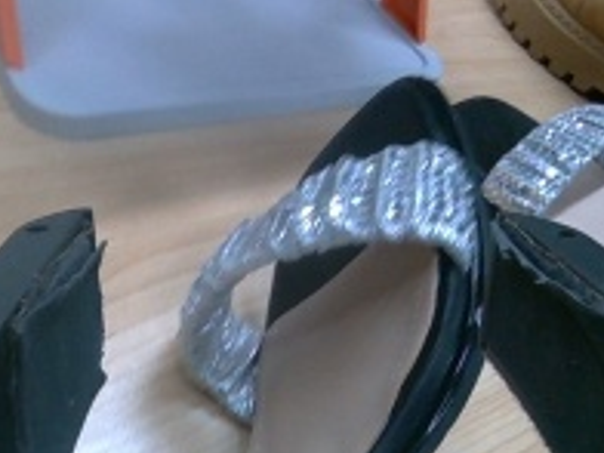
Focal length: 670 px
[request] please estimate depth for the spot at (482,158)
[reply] 33.9 centimetres
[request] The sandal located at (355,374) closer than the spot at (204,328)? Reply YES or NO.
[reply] YES
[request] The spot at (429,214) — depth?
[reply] 14.7 centimetres
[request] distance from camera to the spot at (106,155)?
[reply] 26.2 centimetres
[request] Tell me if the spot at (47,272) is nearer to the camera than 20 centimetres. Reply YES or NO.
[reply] YES
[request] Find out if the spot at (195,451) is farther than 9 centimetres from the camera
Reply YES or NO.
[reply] YES
